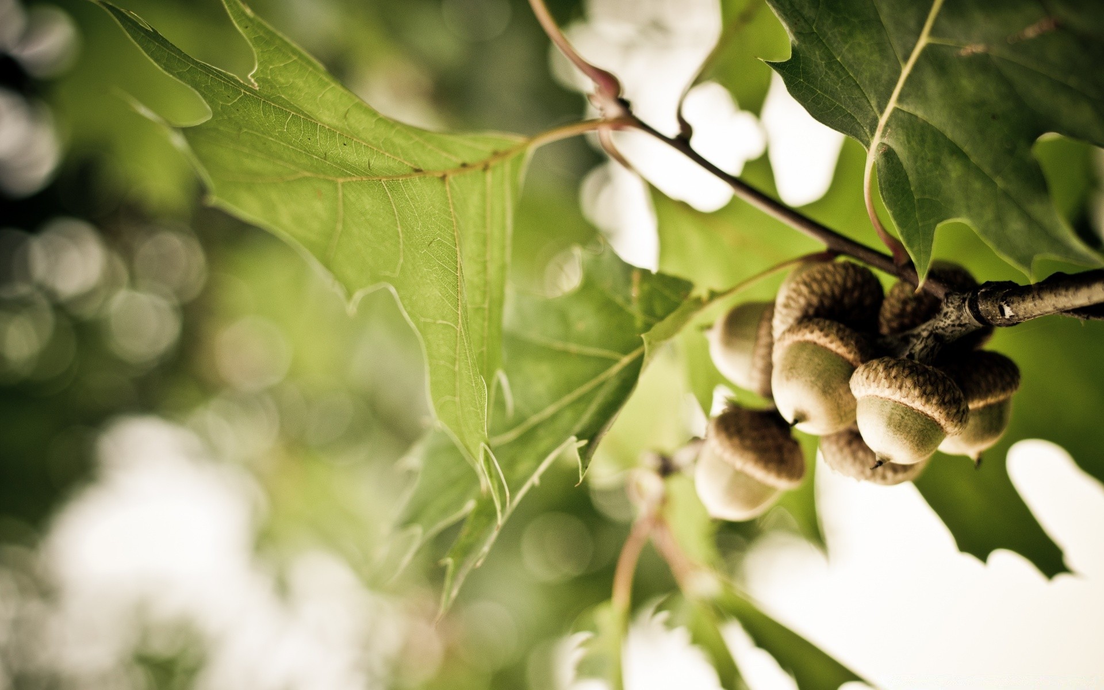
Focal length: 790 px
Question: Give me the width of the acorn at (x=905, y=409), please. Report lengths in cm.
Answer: 1.5 cm

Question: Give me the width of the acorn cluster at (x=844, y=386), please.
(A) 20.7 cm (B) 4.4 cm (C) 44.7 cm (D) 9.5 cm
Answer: B

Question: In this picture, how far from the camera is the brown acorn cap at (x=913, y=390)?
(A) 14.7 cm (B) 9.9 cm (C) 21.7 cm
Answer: B

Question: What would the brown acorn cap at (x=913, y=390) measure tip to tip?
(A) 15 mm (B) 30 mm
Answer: A

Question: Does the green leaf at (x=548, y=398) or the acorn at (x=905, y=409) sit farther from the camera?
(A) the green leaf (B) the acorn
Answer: A

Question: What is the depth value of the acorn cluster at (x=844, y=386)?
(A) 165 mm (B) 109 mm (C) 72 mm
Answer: B

